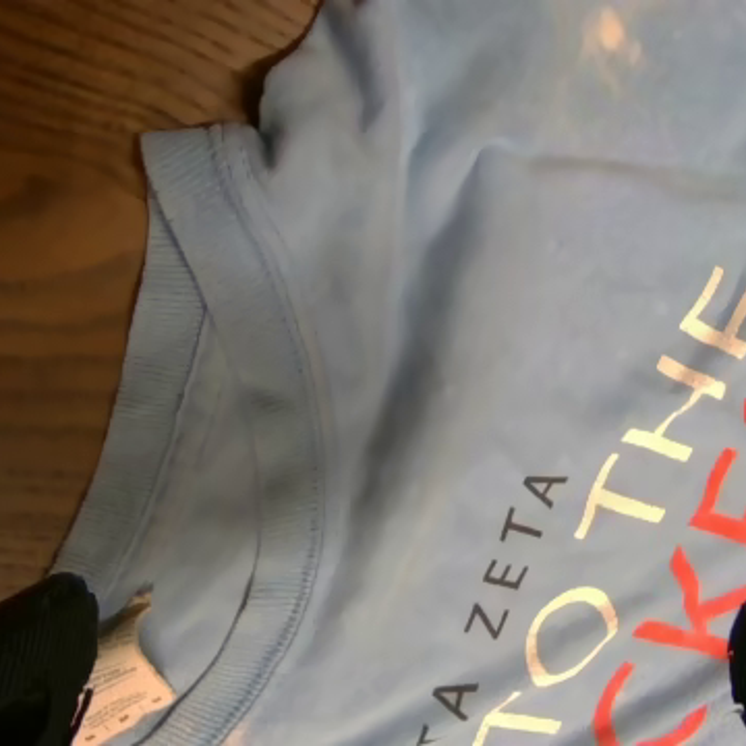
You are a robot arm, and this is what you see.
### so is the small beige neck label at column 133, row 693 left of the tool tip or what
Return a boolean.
True

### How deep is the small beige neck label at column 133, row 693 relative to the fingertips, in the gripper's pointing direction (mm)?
The approach-axis offset between the TCP and the small beige neck label at column 133, row 693 is 49 mm.

